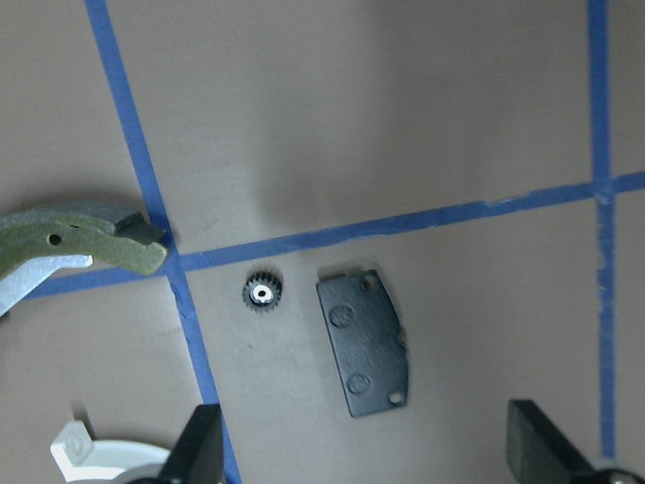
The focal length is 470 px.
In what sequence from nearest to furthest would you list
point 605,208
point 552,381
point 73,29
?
1. point 73,29
2. point 605,208
3. point 552,381

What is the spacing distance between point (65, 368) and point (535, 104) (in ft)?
0.998

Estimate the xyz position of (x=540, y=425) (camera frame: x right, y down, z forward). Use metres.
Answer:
(0.058, 0.049, 0.126)

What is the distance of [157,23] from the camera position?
8.98 inches

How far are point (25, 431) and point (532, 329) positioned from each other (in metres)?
0.317

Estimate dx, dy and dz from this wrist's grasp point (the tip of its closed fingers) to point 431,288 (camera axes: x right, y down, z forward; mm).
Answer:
(48, -32, 106)

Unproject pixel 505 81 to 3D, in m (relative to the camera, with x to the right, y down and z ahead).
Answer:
(0.091, -0.082, 0.236)

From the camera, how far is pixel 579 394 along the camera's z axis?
0.936 feet

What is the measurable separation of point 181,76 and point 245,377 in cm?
17.3

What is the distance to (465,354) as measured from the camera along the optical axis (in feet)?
0.910

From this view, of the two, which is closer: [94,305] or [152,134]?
[152,134]

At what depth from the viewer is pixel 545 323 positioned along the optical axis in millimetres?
272

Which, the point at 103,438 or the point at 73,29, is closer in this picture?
the point at 73,29

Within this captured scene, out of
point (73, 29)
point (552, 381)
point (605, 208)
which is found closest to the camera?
point (73, 29)

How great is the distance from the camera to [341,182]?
25.0cm

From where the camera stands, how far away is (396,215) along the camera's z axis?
0.836 ft

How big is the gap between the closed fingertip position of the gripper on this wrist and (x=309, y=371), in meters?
0.124

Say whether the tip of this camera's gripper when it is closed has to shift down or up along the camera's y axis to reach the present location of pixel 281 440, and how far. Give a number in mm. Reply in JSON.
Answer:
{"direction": "down", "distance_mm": 66}

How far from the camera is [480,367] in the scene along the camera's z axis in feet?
0.918

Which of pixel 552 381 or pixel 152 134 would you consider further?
pixel 552 381

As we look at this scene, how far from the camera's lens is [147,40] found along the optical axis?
0.230 meters

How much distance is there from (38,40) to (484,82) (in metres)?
0.223

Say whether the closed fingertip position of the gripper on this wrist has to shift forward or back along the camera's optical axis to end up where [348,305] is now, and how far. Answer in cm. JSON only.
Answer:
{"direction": "forward", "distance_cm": 9.9}

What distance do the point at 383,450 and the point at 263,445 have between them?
0.076m

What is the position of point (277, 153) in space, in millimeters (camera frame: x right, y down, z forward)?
(-25, -47, 246)

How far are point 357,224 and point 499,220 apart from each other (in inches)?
3.05

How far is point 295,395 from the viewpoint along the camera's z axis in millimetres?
285
